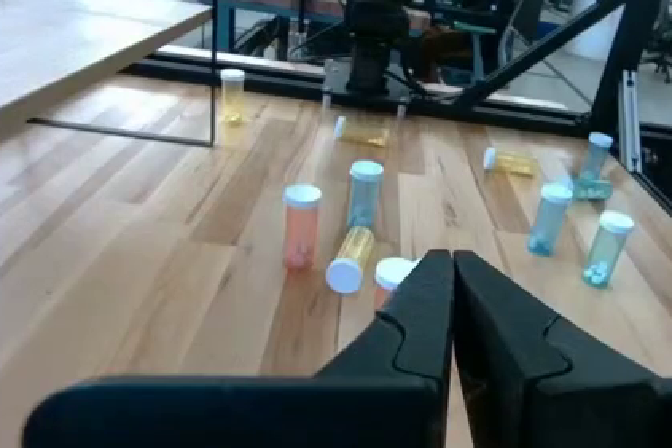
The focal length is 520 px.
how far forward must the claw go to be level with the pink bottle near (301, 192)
Something like 25.1 centimetres.

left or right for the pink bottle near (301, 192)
left

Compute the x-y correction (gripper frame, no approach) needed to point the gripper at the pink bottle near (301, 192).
You'd move 9.1 centimetres to the left and 7.6 centimetres down.

